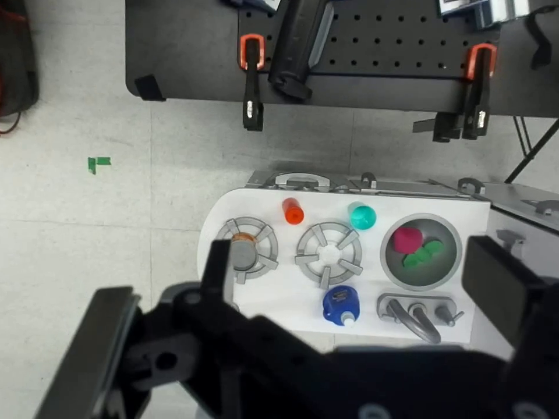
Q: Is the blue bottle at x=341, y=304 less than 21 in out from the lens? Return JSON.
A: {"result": false}
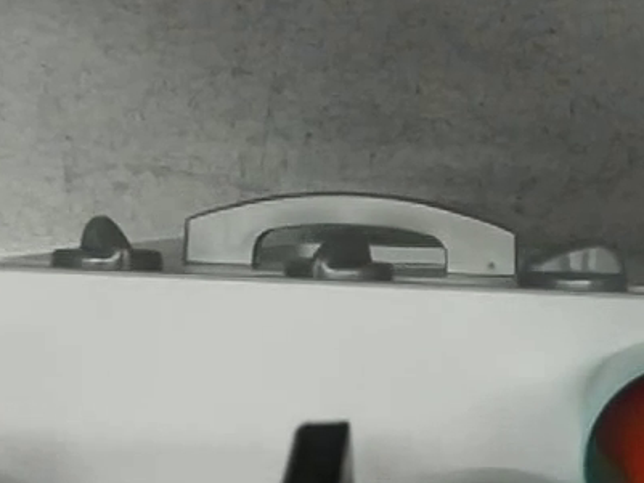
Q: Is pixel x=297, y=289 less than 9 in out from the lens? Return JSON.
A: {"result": false}
